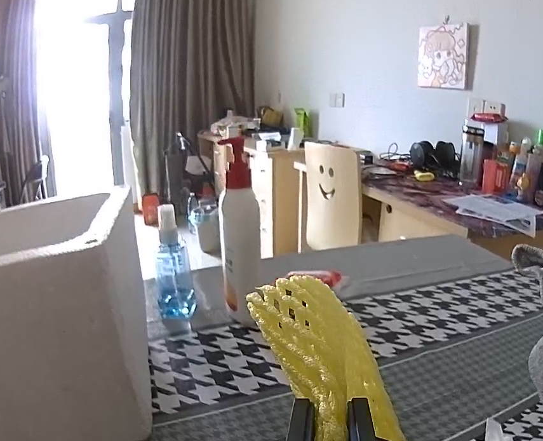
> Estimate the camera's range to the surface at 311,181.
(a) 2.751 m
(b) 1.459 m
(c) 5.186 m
b
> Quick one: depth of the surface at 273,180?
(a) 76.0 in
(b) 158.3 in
a
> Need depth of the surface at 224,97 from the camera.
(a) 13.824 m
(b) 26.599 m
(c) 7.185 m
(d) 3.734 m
d
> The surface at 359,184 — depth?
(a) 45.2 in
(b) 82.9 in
a
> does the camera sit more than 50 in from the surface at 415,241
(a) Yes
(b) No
b
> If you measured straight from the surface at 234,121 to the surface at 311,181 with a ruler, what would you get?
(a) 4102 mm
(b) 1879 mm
b
